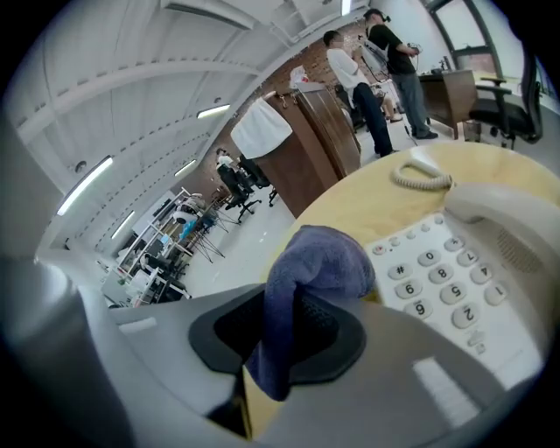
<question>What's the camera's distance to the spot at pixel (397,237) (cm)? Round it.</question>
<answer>11 cm</answer>
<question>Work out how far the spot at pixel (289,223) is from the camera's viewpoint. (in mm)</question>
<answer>1677 mm</answer>
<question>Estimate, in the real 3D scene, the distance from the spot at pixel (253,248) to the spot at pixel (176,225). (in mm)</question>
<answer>3799 mm</answer>
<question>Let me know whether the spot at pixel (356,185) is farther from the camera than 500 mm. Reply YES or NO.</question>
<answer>NO</answer>
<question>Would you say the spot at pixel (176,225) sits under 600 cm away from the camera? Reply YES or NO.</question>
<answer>YES</answer>
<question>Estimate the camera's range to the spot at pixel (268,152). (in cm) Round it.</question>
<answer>67 cm</answer>
